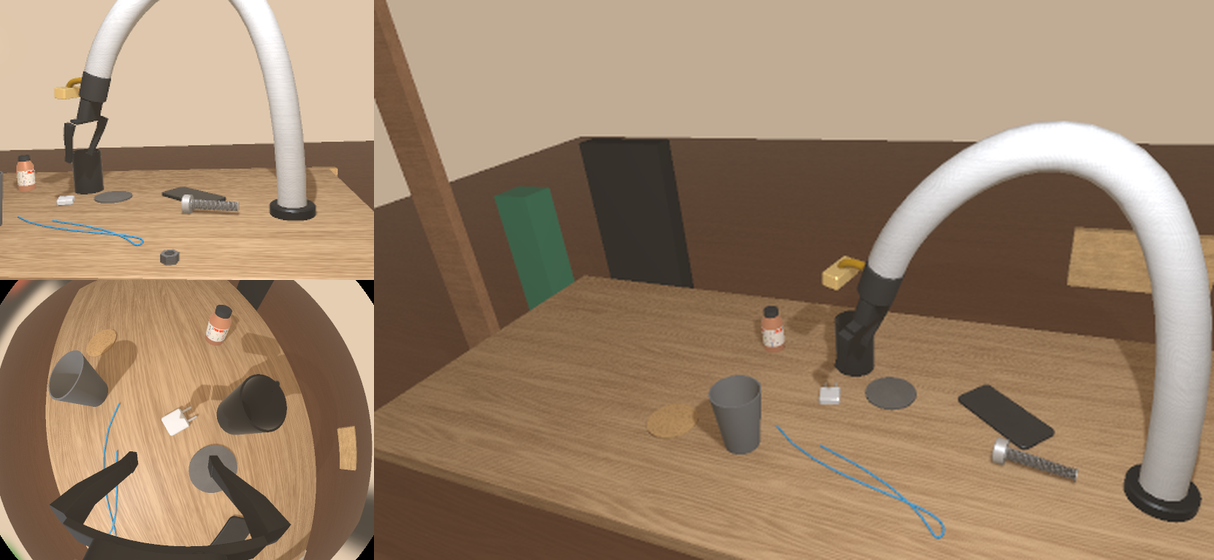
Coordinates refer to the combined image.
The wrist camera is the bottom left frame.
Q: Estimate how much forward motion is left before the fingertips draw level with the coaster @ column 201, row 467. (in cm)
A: About 8.9 cm.
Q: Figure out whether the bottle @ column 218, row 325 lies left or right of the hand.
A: Confirmed: right.
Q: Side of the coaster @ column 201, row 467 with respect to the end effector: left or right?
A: Right, as far as I can tell.
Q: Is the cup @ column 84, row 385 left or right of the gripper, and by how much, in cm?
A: For the cup @ column 84, row 385: 13.7 cm left.
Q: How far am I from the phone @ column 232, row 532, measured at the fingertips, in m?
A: Distance is 0.241 m.
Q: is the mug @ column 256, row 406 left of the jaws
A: No.
